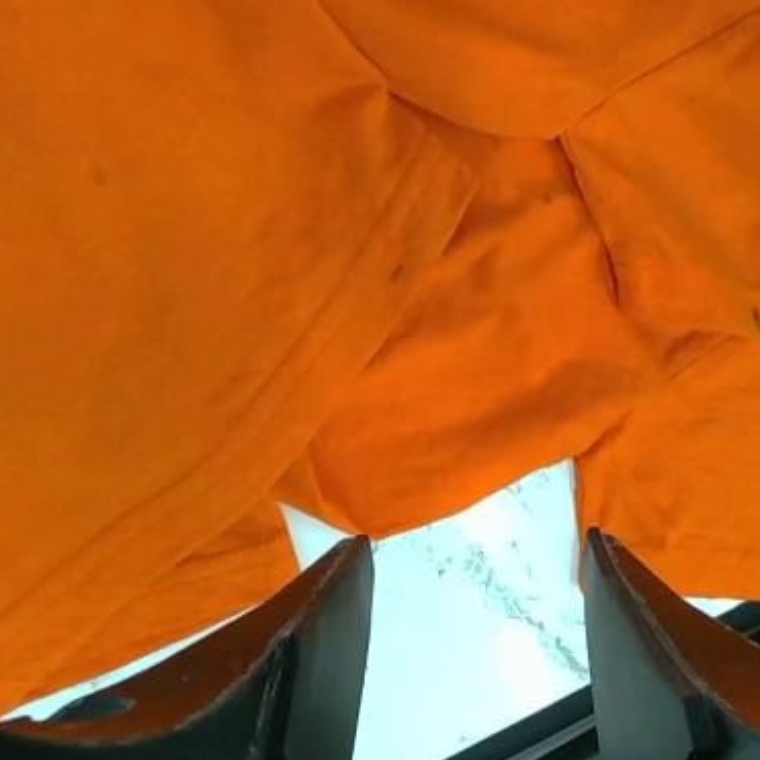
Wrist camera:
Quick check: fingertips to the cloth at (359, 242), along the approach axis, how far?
10.2 centimetres from the fingertips.
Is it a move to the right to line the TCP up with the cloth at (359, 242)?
No
